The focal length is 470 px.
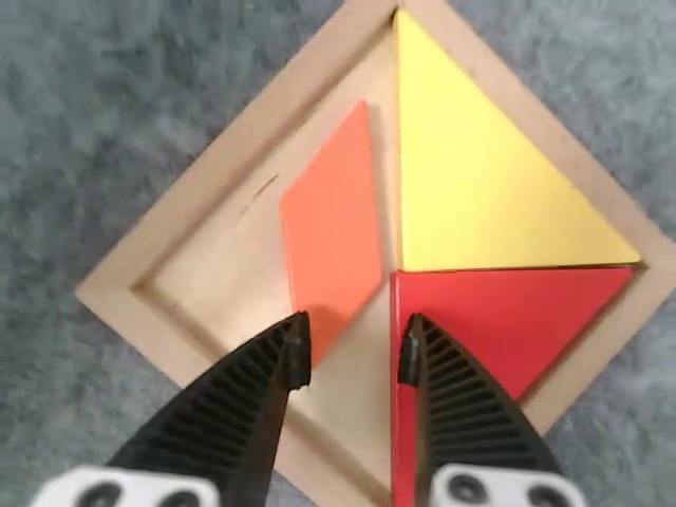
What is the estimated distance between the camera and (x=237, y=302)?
5.23 inches

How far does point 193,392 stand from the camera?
0.094 metres

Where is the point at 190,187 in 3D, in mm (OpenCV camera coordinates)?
(-42, -18, 127)

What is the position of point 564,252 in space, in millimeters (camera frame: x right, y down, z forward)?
(63, 0, 140)

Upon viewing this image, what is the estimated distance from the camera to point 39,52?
0.128 m

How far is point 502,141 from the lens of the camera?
0.448 feet

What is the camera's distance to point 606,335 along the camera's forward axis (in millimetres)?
145

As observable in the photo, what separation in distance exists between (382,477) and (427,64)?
0.118 meters

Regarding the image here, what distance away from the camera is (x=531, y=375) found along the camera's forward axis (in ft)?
0.456

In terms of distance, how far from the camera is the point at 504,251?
5.41 inches

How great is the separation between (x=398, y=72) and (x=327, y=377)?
8.8 centimetres

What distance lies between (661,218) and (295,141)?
113 mm

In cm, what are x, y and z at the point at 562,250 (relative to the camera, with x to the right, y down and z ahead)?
(6.2, -0.1, 13.9)

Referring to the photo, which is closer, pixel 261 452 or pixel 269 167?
pixel 261 452

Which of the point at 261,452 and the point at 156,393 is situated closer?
the point at 261,452

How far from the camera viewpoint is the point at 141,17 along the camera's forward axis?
5.10 inches

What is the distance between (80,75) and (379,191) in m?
0.087

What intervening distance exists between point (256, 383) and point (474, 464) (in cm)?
4.5

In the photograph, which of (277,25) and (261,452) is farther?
(277,25)

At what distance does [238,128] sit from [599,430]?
0.455ft

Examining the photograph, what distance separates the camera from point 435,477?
0.074 metres
